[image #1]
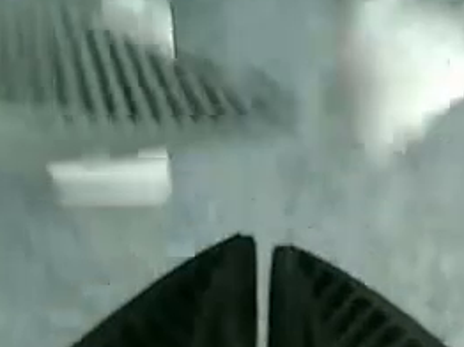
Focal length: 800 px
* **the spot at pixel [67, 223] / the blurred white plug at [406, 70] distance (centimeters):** 10.2
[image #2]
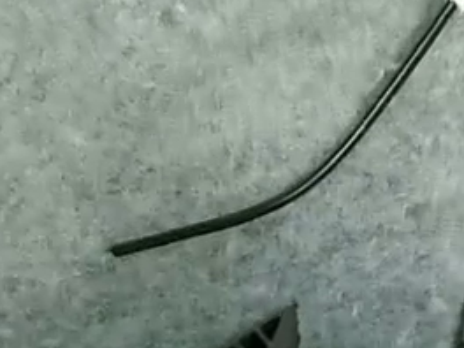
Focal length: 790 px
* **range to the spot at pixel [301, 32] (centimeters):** 24.5
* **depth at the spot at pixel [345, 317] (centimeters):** 20.6
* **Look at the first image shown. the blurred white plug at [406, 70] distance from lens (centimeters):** 21.8
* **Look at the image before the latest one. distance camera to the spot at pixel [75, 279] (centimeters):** 22.6
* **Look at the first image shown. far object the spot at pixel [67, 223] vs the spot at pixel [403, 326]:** spot at pixel [67, 223]
